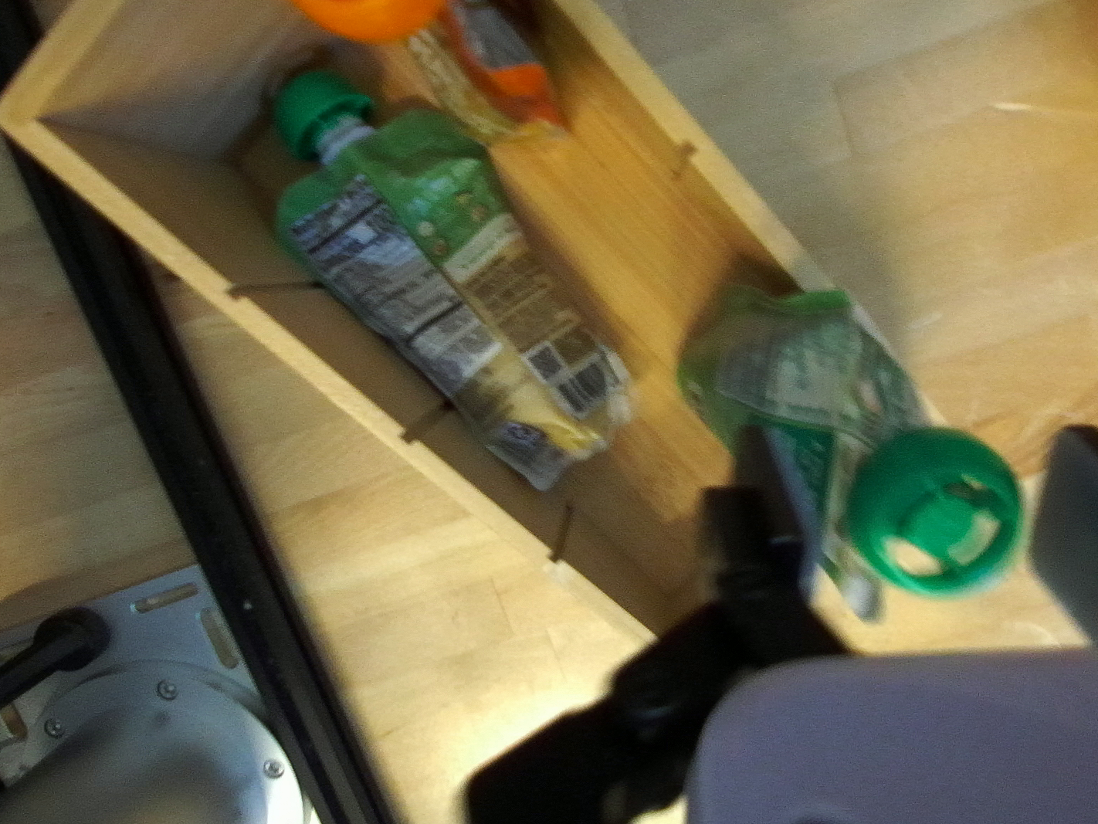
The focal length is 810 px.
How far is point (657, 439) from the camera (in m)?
0.32
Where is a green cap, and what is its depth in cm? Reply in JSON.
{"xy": [320, 98], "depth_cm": 27.0}
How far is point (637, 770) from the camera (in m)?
0.10
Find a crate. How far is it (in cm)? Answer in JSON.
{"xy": [135, 98], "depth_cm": 22.4}
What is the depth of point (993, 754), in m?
0.07
